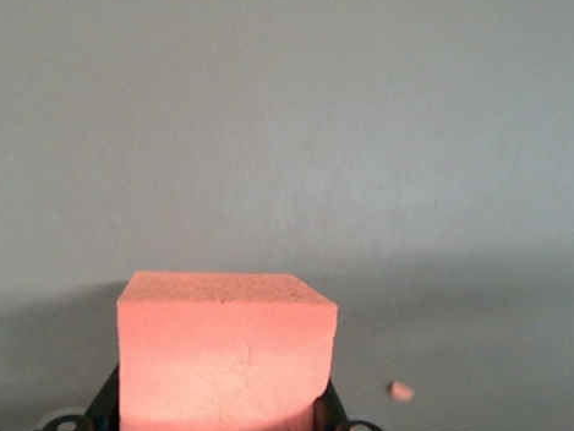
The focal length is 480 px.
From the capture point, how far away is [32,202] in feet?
0.623

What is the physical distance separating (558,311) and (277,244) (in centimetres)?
15.6

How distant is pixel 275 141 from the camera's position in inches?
8.69

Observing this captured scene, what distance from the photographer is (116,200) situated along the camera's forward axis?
0.653 ft

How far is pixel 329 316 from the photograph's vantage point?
125 mm

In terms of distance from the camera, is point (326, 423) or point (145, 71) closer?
point (326, 423)

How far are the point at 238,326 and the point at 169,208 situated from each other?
0.099 meters

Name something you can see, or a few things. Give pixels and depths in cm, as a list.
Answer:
- orange block [227,354]: 12.0 cm

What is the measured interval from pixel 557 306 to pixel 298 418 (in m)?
0.190

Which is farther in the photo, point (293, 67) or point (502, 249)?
point (502, 249)

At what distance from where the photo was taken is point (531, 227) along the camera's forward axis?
0.256m

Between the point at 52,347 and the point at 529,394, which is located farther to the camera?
the point at 529,394

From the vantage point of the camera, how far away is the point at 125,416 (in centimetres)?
11.7

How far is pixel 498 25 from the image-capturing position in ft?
0.853

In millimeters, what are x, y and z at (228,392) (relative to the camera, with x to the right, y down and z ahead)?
(-15, 46, 121)

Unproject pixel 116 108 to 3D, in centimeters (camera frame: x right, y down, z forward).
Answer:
(-7.4, -4.7, 20.2)

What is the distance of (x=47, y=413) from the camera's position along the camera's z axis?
0.607ft

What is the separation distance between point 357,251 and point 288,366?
0.111 m
